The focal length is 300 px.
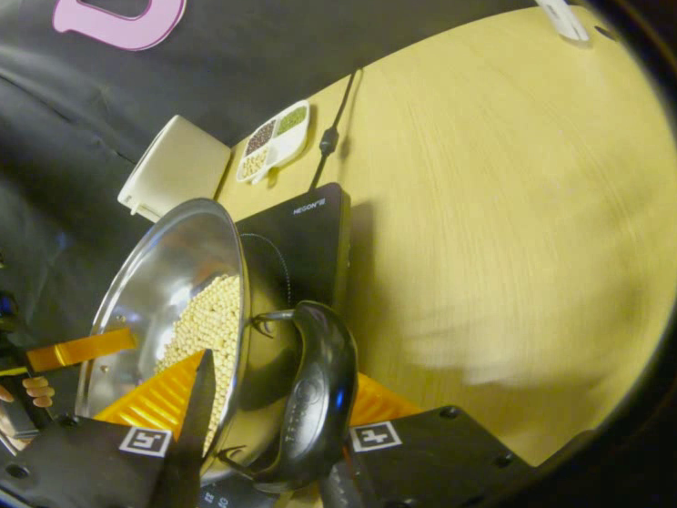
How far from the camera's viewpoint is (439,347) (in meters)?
0.166

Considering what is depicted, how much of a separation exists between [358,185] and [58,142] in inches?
29.94

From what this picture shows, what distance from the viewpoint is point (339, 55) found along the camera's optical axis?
37.3 centimetres

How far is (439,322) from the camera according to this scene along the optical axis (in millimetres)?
175

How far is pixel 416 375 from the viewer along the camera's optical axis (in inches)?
6.49

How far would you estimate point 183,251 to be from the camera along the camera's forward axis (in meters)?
0.245

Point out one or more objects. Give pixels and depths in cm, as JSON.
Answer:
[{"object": "pot", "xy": [169, 279], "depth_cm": 26.3}, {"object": "cooktop", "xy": [306, 238], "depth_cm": 21.5}]

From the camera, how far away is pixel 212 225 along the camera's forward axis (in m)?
0.218

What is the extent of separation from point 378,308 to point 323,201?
99 millimetres

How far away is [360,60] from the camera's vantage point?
380 millimetres

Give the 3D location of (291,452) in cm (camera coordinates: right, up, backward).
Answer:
(-0.8, -6.6, -6.7)

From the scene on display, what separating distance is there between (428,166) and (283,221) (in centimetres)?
13.8

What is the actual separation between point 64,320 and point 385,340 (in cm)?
76.3

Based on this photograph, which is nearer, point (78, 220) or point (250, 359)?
point (250, 359)

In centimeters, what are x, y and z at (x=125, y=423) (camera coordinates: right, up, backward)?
(-6.0, -6.4, -5.9)

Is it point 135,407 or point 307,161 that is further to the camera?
point 307,161

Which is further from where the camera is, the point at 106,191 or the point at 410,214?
the point at 106,191

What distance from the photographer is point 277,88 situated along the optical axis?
444 mm
